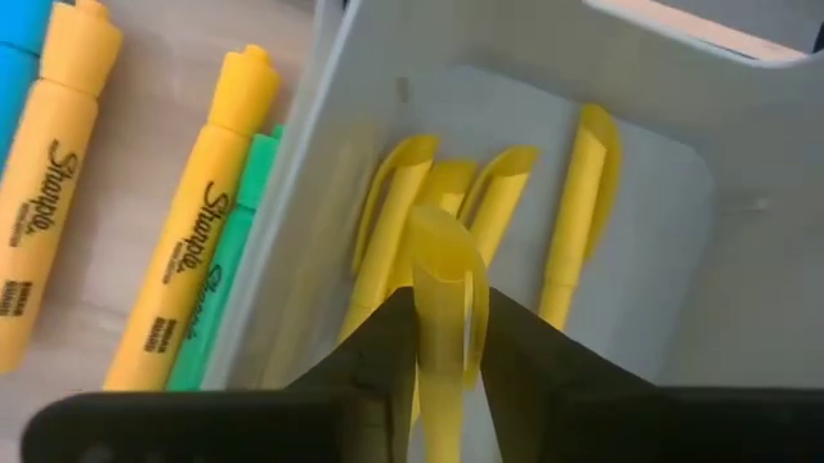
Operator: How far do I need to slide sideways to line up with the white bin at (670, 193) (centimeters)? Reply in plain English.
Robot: For the fingers to line up with the white bin at (670, 193), the hand should shift 8.3 cm right.
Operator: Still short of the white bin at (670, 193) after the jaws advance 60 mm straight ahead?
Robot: no
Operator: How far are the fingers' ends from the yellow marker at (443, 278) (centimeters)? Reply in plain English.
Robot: Right now, the yellow marker at (443, 278) is 1.6 cm from the gripper tips.
